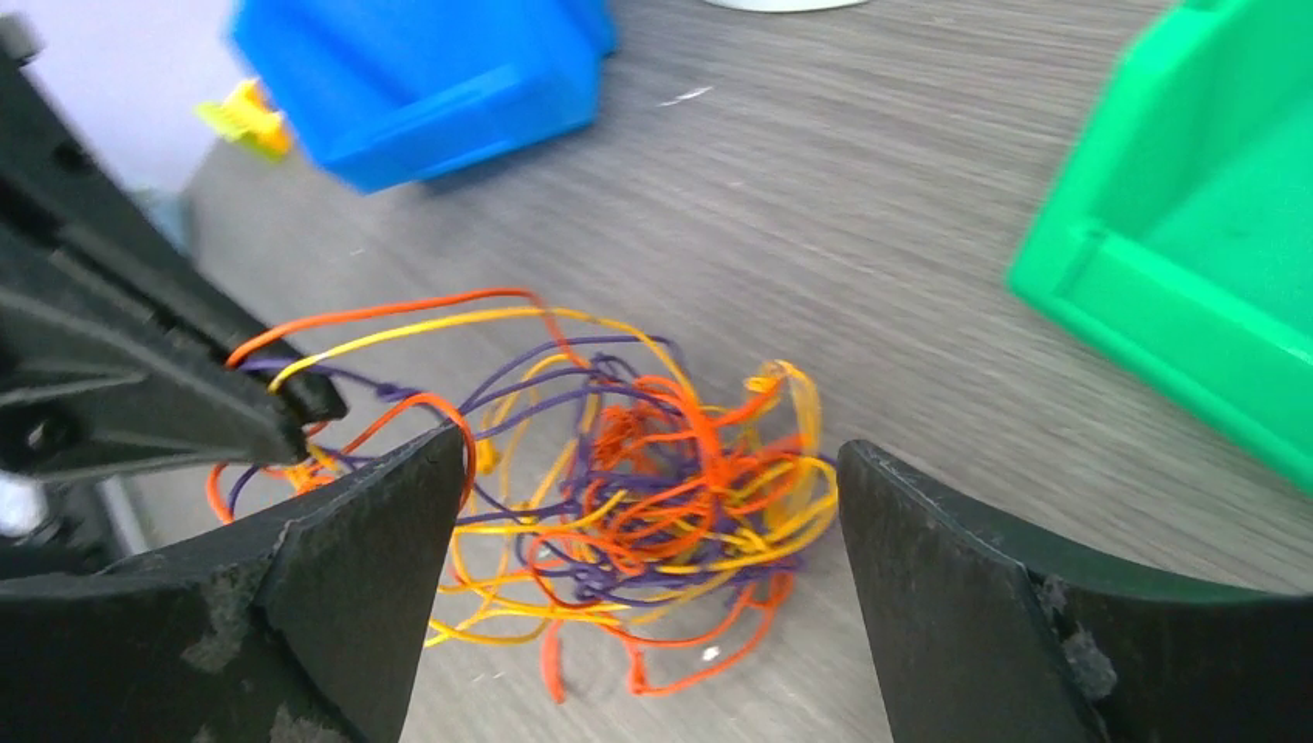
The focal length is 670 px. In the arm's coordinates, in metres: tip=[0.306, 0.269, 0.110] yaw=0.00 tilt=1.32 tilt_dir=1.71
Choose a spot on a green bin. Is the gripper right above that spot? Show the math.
Green bin: at (1165, 262)
Spot straight below the gripper: (776, 519)
Offset right in the picture ≈ 0.113 m
Offset up in the picture ≈ 0.045 m
Picture right, in the arm's axes = (cos(yaw), sin(yaw)) = (cos(0.00), sin(0.00)) = (1.000, 0.000)
Picture up, in the arm's axes = (-sin(yaw), cos(yaw)) = (0.000, 1.000)
Move = offset right × picture right + offset up × picture up = 0.113 × (1.000, 0.000) + 0.045 × (0.000, 1.000) = (0.113, 0.045) m
Goal = tip + move = (0.306, 0.269) + (0.113, 0.045) = (0.419, 0.314) m
Distance to move = √(0.113² + 0.045²) = 0.122 m
Lined up (within 0.02 m)? 0.122 ≥ 0.02, so no
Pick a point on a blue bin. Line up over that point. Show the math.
Blue bin: at (480, 81)
Spot straight below the gripper: (776, 519)
Offset right in the picture ≈ -0.107 m
Offset up in the picture ≈ 0.194 m
Picture right, in the arm's axes = (cos(yaw), sin(yaw)) = (cos(0.00), sin(0.00)) = (1.000, 0.000)
Picture up, in the arm's axes = (-sin(yaw), cos(yaw)) = (0.000, 1.000)
Move = offset right × picture right + offset up × picture up = -0.107 × (1.000, 0.000) + 0.194 × (0.000, 1.000) = (-0.107, 0.194) m
Goal = tip + move = (0.306, 0.269) + (-0.107, 0.194) = (0.199, 0.463) m
Distance to move = √((-0.107)² + 0.194²) = 0.222 m
Already lined up (within 0.02 m)? 0.222 ≥ 0.02, so no
